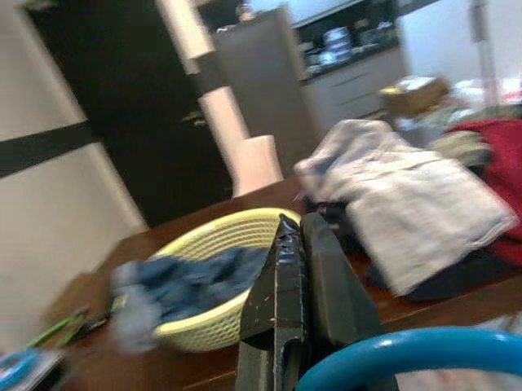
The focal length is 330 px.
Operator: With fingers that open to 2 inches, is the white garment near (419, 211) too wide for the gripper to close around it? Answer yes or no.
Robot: Yes.
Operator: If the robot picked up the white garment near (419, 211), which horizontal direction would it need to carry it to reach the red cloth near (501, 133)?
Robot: right
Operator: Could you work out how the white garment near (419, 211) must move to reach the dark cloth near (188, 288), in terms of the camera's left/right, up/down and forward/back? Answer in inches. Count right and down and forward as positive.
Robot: -11.1, 4.6, 4.1
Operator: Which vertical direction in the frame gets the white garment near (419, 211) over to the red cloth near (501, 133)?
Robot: up
